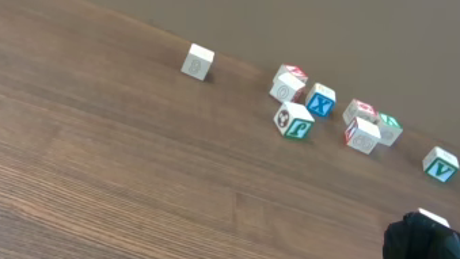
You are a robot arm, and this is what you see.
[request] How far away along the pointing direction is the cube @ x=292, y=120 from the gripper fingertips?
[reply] 0.358 m forward.
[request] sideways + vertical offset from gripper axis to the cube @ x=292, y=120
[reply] Move 0.117 m right and 0.188 m down.
